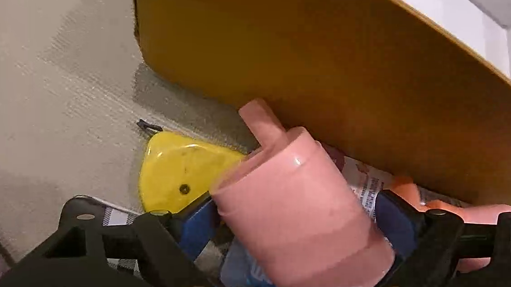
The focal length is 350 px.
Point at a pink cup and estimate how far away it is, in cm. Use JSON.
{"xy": [291, 207], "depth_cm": 11.9}
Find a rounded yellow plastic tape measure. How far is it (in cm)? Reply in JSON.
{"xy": [180, 166], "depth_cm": 15.7}
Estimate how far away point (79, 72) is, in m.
0.160
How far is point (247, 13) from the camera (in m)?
0.105
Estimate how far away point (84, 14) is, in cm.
16.8
